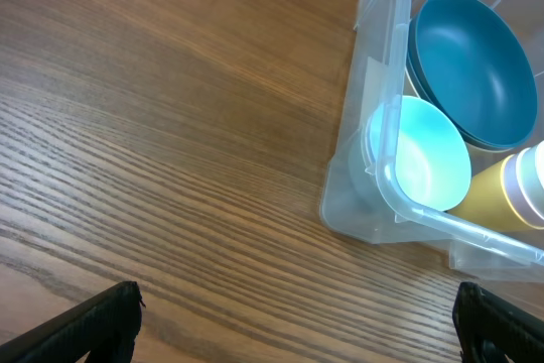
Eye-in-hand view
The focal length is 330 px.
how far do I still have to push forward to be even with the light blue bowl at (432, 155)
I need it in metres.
0.262 metres
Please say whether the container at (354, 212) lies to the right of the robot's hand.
yep
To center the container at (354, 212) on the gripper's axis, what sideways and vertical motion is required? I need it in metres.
right: 0.045 metres and down: 0.068 metres
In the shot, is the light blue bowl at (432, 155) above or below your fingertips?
above
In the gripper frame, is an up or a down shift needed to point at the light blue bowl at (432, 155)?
down
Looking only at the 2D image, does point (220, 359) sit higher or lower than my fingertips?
lower
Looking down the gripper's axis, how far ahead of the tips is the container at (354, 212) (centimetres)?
16.0 centimetres
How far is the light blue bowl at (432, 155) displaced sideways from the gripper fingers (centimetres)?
right: 14.6 centimetres
